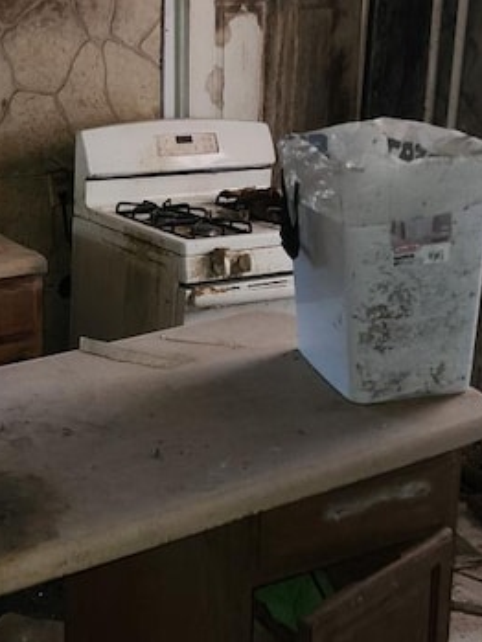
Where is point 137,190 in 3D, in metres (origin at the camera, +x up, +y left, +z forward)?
(0.45, 0.36, 3.40)

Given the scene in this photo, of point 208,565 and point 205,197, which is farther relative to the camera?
point 205,197

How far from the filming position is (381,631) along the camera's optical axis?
168cm

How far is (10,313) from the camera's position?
9.07ft

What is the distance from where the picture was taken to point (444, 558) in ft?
5.85

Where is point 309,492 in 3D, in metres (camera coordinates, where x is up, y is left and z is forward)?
(-0.25, -0.10, 1.48)

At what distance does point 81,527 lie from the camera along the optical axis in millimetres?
1255

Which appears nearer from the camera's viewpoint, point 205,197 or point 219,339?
point 219,339

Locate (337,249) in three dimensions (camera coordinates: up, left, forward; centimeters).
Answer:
(11, -15, 161)

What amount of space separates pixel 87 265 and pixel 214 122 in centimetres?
73

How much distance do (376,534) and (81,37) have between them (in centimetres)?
226

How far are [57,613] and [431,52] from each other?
8.27 feet

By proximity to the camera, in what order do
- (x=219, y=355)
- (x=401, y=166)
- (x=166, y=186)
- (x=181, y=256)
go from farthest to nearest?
1. (x=166, y=186)
2. (x=181, y=256)
3. (x=219, y=355)
4. (x=401, y=166)

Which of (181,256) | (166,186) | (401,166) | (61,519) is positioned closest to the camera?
(61,519)

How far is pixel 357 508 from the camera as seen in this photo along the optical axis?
165cm

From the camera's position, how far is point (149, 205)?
3.30 meters

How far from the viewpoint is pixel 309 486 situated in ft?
4.84

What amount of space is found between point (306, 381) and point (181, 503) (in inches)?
20.3

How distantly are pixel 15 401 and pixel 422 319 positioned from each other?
682mm

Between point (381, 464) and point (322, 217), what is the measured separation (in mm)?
397

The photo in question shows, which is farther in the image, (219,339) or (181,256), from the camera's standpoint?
(181,256)

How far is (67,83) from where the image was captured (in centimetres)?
338

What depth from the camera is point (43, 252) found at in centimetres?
347
